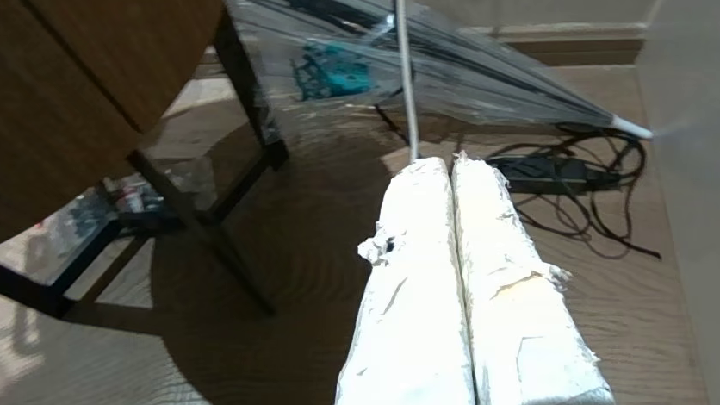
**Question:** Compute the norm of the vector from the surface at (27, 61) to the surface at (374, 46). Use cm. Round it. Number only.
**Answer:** 50

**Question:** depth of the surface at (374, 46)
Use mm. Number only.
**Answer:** 702

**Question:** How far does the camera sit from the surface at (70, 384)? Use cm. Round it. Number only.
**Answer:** 72

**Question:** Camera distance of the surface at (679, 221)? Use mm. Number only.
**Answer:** 690

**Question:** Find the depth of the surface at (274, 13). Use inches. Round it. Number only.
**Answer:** 28

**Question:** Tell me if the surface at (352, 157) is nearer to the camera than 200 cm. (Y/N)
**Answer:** Y

